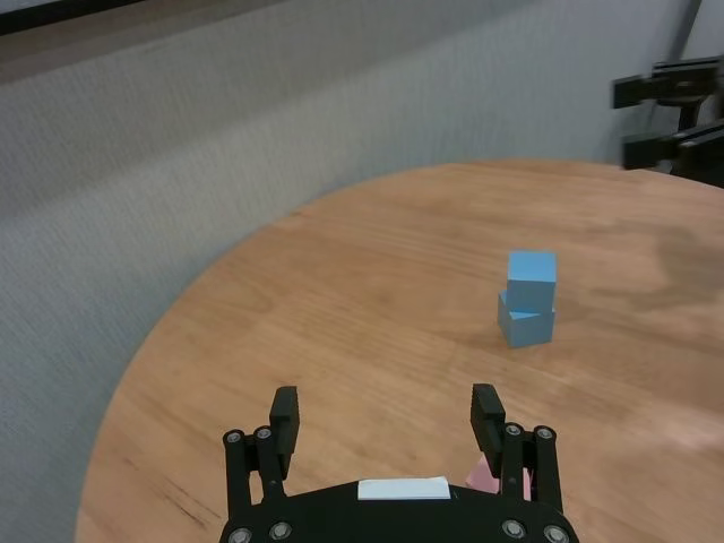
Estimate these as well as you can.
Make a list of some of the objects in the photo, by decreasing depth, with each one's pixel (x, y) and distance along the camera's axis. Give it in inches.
1. blue cube: [520, 329], 12.2 in
2. blue cube: [532, 276], 11.3 in
3. pink block: [480, 479], 8.8 in

